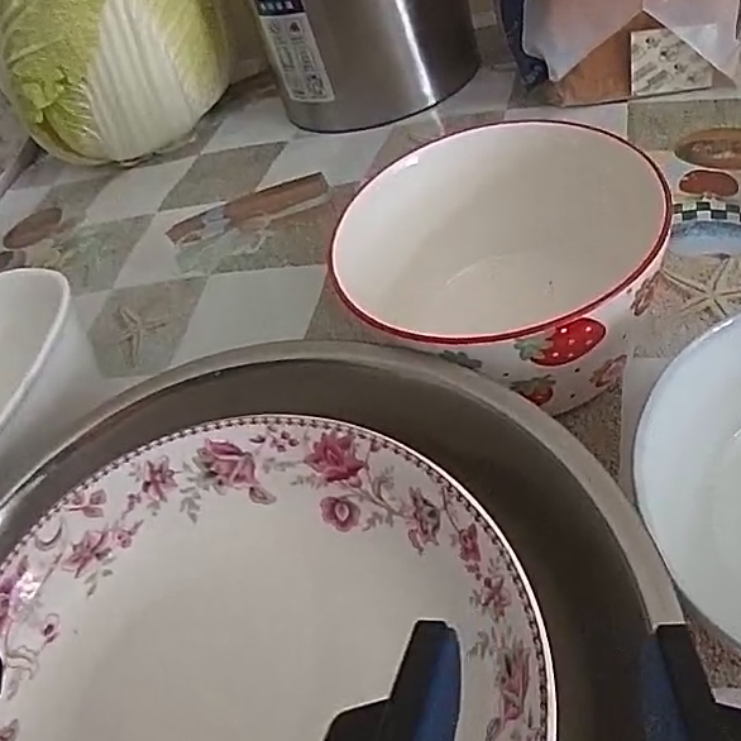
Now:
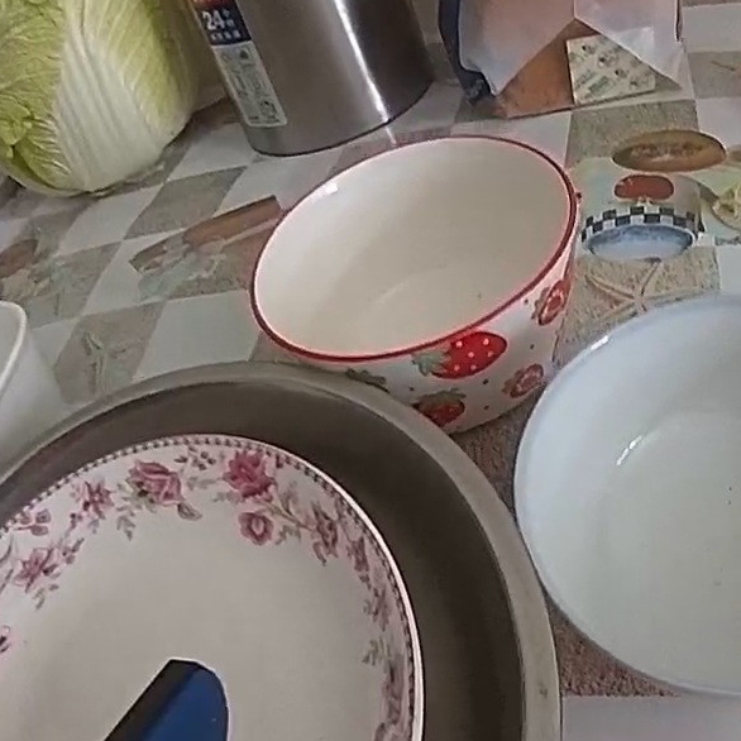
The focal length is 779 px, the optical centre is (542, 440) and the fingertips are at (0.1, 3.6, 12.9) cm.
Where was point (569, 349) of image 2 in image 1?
[655, 340]
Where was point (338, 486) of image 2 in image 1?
[444, 471]
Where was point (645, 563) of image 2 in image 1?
out of view
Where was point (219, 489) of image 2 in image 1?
[299, 473]
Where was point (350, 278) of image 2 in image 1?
[423, 259]
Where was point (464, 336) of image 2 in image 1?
[569, 323]
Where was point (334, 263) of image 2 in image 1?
[407, 242]
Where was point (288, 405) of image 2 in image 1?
[378, 385]
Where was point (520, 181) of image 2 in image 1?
[608, 170]
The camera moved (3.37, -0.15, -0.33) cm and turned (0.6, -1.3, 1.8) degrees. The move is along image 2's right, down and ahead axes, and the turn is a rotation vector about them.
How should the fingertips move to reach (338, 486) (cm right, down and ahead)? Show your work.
Match in image 1: (444, 471)
Lens distortion: small
Corrected for the turn = (444, 471) rotated by (-0.6, 1.3, -1.8) degrees = (463, 482)
Disparity in x = 463 − 338 = 125 px
Pixels from centre = 463 − 542 = -79 px
Depth = (focal length × move right − pixels from centre × move ahead) / disparity = (779 × 3.37 − (-79) × (-0.33)) / 125 = (2625.23 − 26.07) / 125 = 2599.16 / 125 = 20.8 cm
Right of the camera ≈ -5.6 cm
Down from the camera ≈ 1.3 cm
From the fingertips = (right, down, depth) − fingertips = (-5.6, 1.3, 20.8) − (0.1, 3.6, 12.9) = (-5.7, -2.3, 7.9) cm
Would closing now pinch that exact spot? no
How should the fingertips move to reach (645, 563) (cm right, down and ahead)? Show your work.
Match in image 1: out of view, so can't triangulate
Depth ≈ 21.6 cm
Right of the camera = (x − centre x) × depth / focal length = (645 − 542) × 21.6 / 779 = 2.9 cm
Down from the camera = (y − centre y) × depth / focal length = (563 − 440) × 21.6 / 779 = 3.4 cm
From the fingertips = (right, down, depth) − fingertips = (2.9, 3.4, 21.6) − (0.1, 3.6, 12.9) = (2.8, -0.2, 8.7) cm
Would closing now pinch that exact spot? no
